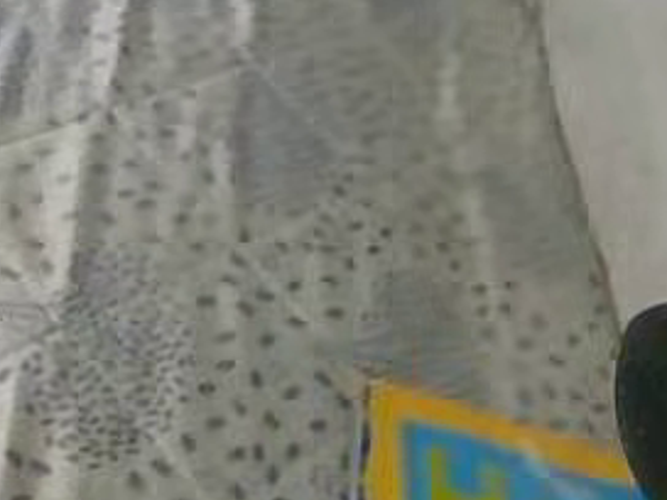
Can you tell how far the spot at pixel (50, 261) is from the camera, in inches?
About 16.3 in

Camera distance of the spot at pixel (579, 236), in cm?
About 55.7 cm

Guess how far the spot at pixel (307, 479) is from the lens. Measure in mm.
About 394 mm

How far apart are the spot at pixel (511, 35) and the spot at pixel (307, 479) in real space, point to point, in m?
About 0.372 m

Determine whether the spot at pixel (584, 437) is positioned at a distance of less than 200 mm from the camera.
No

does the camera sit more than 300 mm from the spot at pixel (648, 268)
Yes

